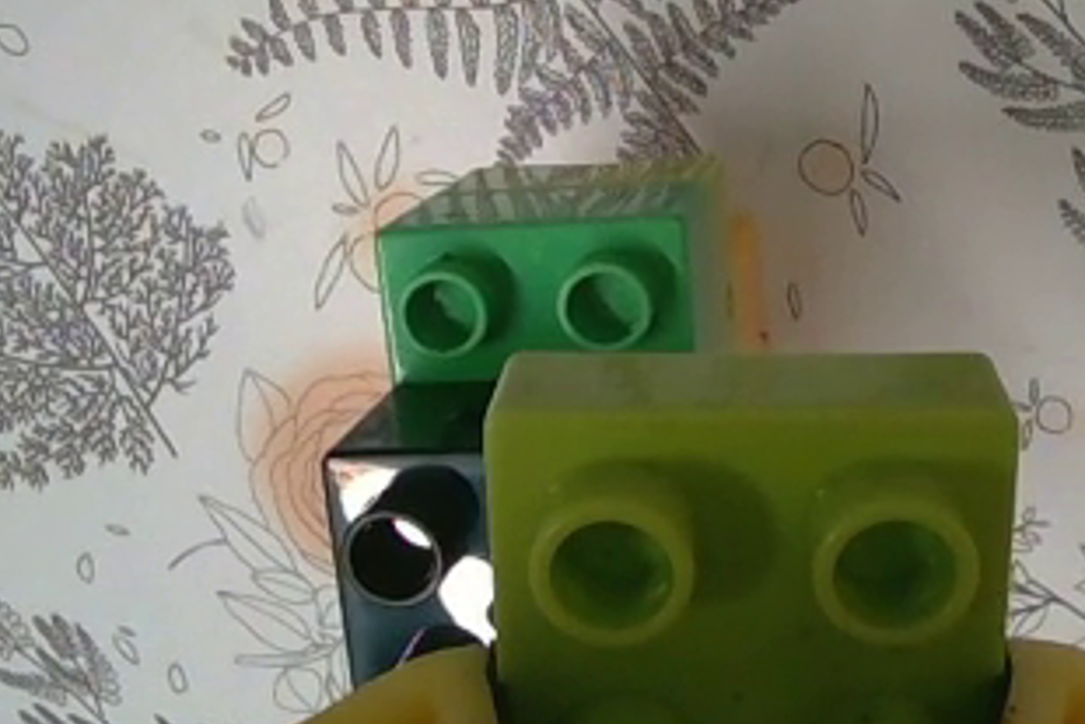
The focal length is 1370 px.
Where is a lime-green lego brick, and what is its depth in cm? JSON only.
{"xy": [754, 550], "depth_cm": 8.2}
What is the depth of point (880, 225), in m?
0.209
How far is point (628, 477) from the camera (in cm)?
8.0
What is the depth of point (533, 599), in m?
0.083
